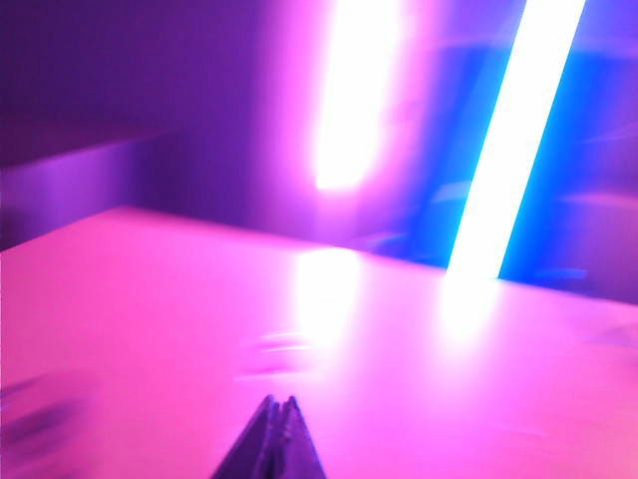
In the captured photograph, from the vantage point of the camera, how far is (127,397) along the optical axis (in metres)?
0.56

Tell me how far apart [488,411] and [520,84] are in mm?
896

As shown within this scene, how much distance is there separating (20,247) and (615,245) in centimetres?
145.9

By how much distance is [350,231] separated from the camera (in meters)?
1.68

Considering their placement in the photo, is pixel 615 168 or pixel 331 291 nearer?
pixel 331 291

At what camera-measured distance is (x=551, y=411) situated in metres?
0.57

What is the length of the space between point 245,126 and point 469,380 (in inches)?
56.33

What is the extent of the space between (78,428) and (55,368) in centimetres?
12.8

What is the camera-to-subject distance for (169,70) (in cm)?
185.9

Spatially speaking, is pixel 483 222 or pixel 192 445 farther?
pixel 483 222

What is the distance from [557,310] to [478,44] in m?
0.78

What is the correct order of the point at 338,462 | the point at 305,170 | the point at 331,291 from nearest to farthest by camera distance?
the point at 338,462, the point at 331,291, the point at 305,170

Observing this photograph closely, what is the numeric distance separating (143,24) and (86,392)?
5.633 ft

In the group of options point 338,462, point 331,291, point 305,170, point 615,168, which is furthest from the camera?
point 305,170

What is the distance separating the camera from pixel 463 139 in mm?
1307

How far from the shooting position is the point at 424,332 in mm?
719

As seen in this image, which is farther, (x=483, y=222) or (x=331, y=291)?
(x=483, y=222)

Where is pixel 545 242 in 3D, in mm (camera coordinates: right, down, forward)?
(626, 14, 1291)

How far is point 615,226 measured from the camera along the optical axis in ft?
4.06

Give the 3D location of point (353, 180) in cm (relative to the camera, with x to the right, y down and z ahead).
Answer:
(10.1, -20.5, 160.0)

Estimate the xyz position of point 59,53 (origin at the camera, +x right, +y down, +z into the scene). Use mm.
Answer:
(-1209, -841, 2072)

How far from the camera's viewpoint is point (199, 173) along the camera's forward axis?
1.97 meters

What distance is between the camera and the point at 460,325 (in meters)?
0.74
